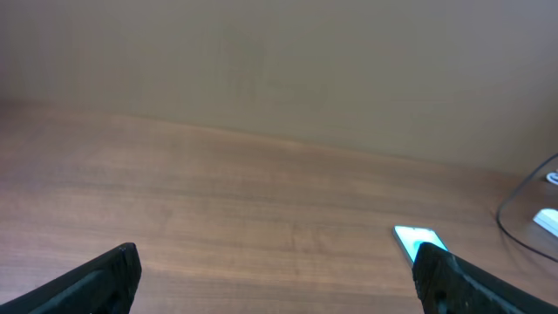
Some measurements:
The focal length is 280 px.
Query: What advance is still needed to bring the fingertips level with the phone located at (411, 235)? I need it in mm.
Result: Measured along the approach axis, the fingertips are short of the phone located at (411, 235) by 253 mm.
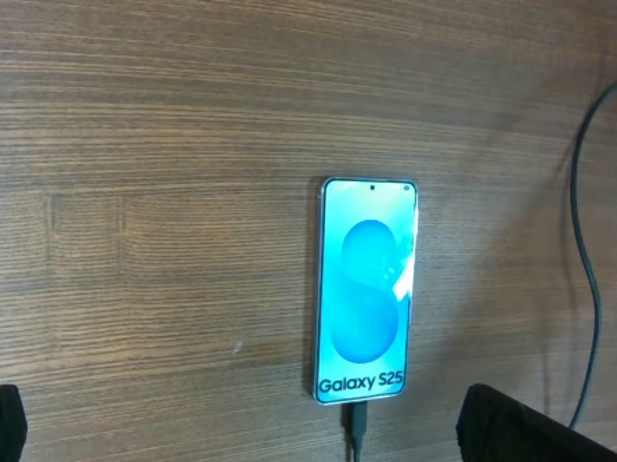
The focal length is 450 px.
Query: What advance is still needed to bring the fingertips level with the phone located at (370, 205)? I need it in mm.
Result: Measured along the approach axis, the fingertips are short of the phone located at (370, 205) by 200 mm.
